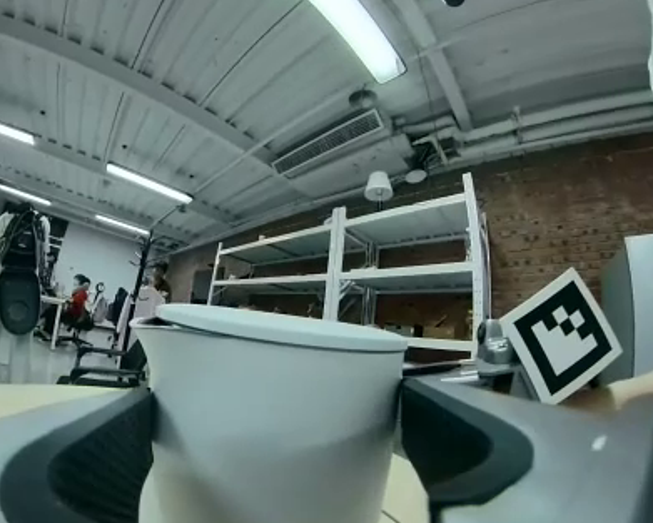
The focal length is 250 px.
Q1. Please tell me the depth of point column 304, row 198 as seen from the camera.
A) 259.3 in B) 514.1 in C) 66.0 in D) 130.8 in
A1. D) 130.8 in

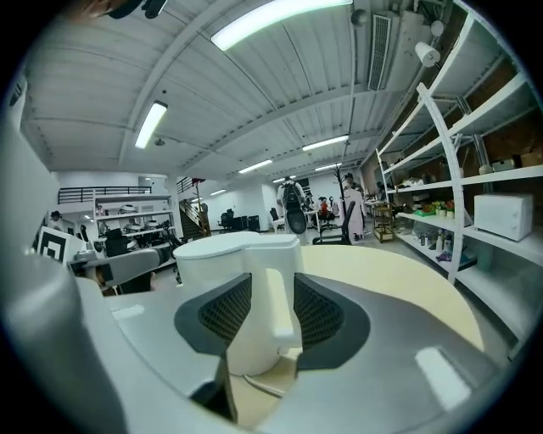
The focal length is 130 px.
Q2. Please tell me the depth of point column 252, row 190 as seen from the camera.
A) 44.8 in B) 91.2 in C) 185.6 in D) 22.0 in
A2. C) 185.6 in

